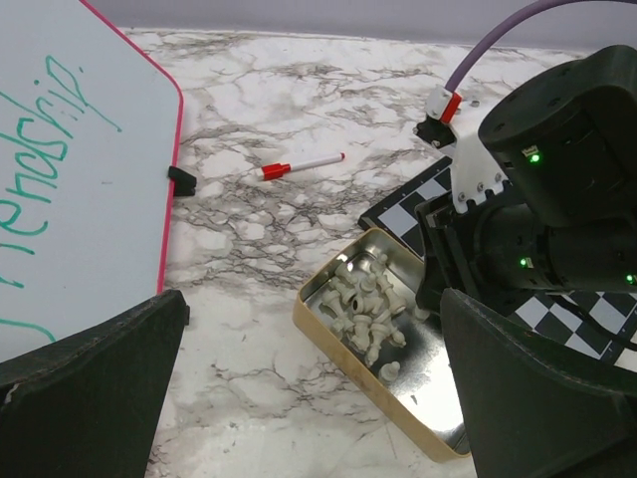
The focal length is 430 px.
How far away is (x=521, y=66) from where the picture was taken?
2.277ft

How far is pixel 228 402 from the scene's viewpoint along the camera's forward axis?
0.365 m

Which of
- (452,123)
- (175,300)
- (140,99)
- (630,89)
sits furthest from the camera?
(140,99)

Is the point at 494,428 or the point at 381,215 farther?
the point at 381,215

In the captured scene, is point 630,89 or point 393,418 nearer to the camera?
point 630,89

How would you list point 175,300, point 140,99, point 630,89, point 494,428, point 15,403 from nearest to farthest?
1. point 15,403
2. point 494,428
3. point 175,300
4. point 630,89
5. point 140,99

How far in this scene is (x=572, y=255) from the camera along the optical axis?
0.225 metres

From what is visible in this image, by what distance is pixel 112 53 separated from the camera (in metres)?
0.432

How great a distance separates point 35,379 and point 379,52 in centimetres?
67.7

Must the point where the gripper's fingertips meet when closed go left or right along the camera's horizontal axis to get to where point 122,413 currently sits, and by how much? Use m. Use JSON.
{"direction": "left", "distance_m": 0.045}

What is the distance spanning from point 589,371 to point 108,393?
0.327ft

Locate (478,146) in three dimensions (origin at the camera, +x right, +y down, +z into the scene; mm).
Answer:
(106, -61, 282)

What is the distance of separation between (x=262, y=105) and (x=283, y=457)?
16.29 inches

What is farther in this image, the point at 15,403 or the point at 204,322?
the point at 204,322

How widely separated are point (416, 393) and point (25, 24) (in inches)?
17.87

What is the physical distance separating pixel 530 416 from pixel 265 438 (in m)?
0.313

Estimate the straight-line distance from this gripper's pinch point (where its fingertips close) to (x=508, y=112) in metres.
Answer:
0.143

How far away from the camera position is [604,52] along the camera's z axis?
182 mm

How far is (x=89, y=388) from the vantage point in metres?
0.090

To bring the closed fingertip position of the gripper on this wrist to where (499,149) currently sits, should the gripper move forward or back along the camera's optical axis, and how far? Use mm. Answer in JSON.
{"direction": "forward", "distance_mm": 52}

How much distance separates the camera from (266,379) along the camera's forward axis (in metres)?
0.379

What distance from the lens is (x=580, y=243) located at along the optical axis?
0.720 feet

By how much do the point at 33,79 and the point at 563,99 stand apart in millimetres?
374

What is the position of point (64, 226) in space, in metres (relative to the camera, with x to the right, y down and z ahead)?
(-0.190, -0.009, 0.326)

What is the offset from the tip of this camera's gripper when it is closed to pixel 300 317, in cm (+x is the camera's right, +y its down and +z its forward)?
(-1.4, 5.0, 24.3)

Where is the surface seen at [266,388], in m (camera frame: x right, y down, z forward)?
(-0.045, 0.131, 0.375)

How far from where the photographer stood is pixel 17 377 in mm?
76
